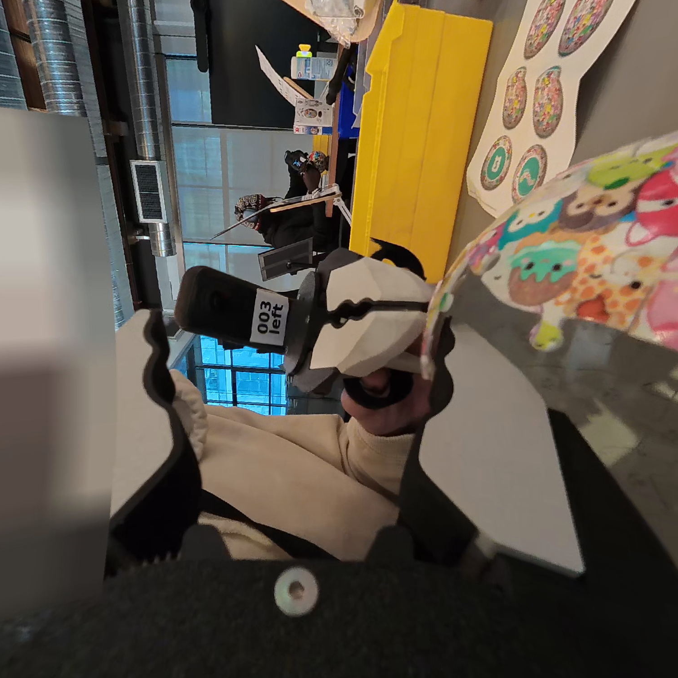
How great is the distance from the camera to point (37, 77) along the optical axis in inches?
115.72

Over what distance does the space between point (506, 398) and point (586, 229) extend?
0.040 metres

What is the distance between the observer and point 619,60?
0.228 metres

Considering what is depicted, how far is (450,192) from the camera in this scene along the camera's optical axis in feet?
1.429

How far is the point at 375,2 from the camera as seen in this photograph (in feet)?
1.282

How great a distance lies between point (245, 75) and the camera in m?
3.173

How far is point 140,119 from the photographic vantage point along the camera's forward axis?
378.6 centimetres

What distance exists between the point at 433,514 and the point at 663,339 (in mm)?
49

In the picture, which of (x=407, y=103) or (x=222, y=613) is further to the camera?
(x=407, y=103)

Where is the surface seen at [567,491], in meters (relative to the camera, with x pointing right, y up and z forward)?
(0.041, -0.028, 0.071)

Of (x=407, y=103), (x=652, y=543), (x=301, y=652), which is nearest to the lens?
(x=301, y=652)

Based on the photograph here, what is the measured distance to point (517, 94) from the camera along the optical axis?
0.324 m

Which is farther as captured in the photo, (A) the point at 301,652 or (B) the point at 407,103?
(B) the point at 407,103

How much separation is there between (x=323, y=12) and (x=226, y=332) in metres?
0.405

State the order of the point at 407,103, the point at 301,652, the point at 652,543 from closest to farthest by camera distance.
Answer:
the point at 301,652 < the point at 652,543 < the point at 407,103

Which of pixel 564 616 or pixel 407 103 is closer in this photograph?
pixel 564 616

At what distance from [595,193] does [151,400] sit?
111 mm

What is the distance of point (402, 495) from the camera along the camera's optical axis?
80 millimetres

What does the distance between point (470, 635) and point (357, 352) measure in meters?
0.126

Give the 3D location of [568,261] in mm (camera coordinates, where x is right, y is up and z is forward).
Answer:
(47, 16, 82)

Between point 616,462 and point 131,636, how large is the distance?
87mm

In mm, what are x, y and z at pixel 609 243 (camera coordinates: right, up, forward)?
(52, 19, 78)

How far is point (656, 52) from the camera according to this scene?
20.5 cm
